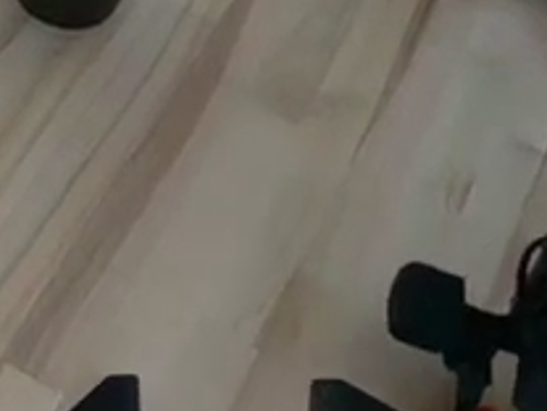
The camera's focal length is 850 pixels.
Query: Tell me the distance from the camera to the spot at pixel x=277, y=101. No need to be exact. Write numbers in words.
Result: Sixty-six centimetres.
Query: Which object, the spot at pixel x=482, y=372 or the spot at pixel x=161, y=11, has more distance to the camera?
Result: The spot at pixel x=161, y=11.
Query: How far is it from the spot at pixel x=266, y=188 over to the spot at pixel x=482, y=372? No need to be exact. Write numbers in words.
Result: Nineteen centimetres.
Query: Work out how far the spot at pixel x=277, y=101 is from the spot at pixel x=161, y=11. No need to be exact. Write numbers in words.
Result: Eleven centimetres.
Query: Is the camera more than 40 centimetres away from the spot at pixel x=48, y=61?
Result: Yes.
